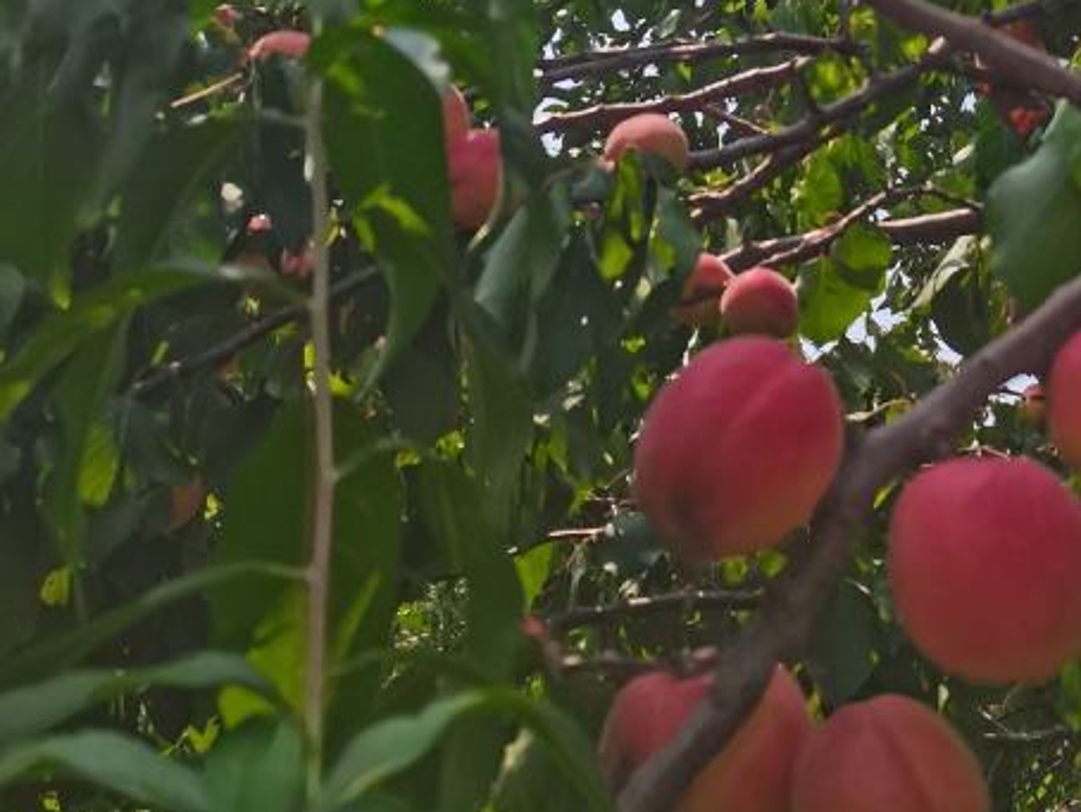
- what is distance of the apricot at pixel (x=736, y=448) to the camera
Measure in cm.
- Depth: 59.4cm.
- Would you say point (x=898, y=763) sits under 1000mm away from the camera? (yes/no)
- Yes
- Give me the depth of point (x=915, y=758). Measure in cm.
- Roughly 56.7cm from the viewpoint.
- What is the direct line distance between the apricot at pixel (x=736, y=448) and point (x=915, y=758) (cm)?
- It comes to 7.6cm.
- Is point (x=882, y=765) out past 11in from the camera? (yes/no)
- Yes
